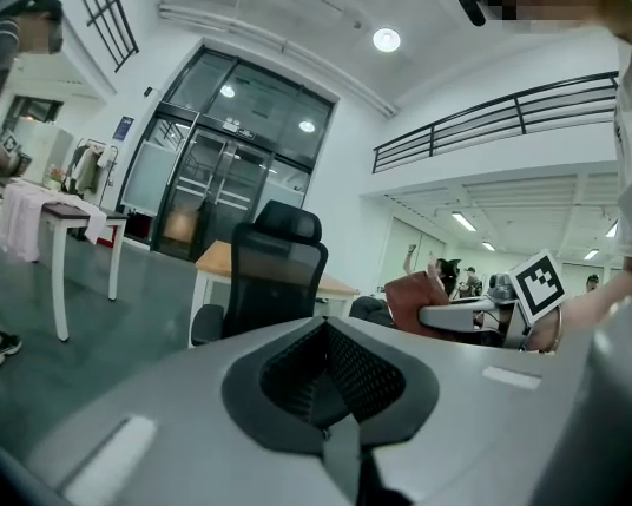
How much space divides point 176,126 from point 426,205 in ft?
18.345

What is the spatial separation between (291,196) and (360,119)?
99.63 inches

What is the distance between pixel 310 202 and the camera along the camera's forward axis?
11.060 feet

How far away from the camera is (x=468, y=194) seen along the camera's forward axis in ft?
8.143

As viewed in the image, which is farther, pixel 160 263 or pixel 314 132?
pixel 314 132

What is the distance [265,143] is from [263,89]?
1.382 meters

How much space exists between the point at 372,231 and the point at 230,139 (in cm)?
357.2

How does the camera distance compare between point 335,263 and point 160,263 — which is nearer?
point 160,263

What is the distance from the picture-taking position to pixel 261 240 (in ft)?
2.754

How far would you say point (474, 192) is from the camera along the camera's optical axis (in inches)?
93.24

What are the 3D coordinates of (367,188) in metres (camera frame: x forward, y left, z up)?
(3.627, -1.121, 1.410)

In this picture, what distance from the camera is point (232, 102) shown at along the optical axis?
8.748ft

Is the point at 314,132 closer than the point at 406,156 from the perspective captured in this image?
No

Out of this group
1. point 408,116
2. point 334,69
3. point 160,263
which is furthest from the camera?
point 408,116

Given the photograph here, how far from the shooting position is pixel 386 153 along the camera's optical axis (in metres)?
3.447

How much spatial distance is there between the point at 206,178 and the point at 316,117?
2.775 metres

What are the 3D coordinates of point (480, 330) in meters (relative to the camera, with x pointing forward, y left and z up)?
(0.161, -0.194, -0.100)

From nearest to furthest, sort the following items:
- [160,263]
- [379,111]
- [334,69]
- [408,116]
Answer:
1. [160,263]
2. [334,69]
3. [408,116]
4. [379,111]

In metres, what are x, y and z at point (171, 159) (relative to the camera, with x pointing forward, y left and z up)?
(2.439, 2.613, 1.577)

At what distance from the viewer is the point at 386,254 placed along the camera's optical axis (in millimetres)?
4263

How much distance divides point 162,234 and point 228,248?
234.6 cm

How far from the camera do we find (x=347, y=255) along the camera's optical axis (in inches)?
149.88

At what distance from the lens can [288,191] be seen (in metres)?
3.489
